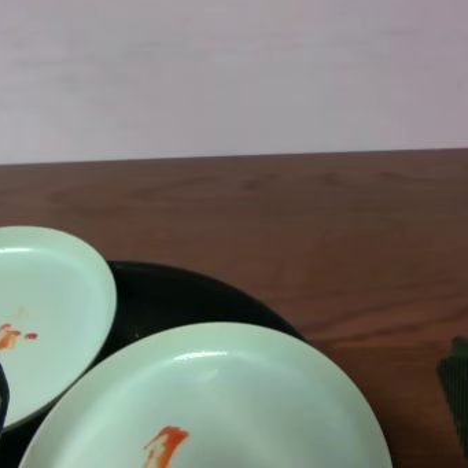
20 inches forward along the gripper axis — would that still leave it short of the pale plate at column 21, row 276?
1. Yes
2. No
2.
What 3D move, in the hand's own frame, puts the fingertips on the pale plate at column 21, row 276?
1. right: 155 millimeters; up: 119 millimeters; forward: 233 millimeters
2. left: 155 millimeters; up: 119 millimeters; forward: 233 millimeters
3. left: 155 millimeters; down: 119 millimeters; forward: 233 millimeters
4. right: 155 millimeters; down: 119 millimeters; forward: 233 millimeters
3.
